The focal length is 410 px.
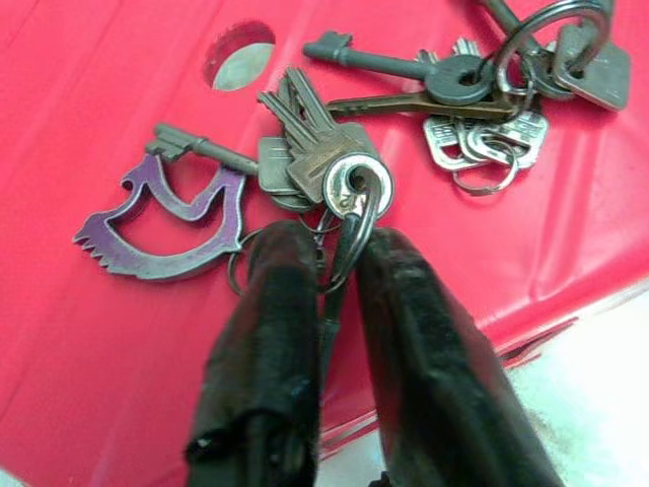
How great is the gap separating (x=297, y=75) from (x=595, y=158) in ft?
0.286

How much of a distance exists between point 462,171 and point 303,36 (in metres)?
0.075

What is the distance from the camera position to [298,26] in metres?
0.144

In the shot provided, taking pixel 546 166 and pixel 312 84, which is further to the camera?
pixel 312 84

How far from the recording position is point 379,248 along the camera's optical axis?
8.5cm

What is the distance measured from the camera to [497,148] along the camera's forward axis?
0.107m

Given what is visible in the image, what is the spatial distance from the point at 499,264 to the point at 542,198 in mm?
21

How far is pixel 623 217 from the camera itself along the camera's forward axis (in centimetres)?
9.9

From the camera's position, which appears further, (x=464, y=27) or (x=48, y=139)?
(x=48, y=139)

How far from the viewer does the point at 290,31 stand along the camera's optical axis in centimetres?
14.4

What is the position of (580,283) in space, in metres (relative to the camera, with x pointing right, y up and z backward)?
(0.063, -0.011, -0.097)

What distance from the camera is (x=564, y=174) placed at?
0.106m

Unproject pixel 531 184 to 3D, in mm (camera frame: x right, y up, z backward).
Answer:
(56, 14, -106)

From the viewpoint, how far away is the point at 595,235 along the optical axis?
3.90 inches

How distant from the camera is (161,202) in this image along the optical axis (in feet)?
0.413

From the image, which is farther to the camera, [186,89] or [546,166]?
[186,89]

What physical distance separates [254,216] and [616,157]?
0.099 meters

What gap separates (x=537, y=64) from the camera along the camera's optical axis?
0.345ft

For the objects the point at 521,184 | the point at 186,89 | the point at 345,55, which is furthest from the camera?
the point at 186,89

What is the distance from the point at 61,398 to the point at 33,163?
8.8 cm

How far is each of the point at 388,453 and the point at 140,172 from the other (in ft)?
0.360

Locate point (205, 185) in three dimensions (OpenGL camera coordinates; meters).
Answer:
(-0.037, 0.017, -0.132)

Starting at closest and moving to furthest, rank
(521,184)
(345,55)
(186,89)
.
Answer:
(521,184), (345,55), (186,89)
